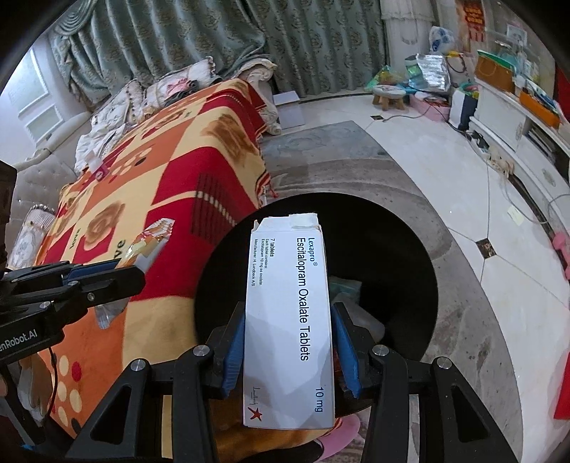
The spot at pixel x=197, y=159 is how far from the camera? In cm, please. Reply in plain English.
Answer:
The distance from the camera to the spot at pixel x=197, y=159 is 30.4 cm.
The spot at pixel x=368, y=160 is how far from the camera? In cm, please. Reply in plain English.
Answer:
The distance from the camera to the spot at pixel x=368, y=160 is 95.5 cm.
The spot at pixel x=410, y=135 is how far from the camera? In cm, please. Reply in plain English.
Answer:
The distance from the camera to the spot at pixel x=410, y=135 is 104.0 cm.
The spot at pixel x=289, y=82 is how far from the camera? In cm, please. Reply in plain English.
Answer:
The distance from the camera to the spot at pixel x=289, y=82 is 153.6 cm.
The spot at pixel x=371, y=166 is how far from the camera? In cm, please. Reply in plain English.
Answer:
The distance from the camera to the spot at pixel x=371, y=166 is 92.5 cm.
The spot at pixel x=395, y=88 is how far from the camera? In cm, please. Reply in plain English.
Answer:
The distance from the camera to the spot at pixel x=395, y=88 is 118.6 cm.
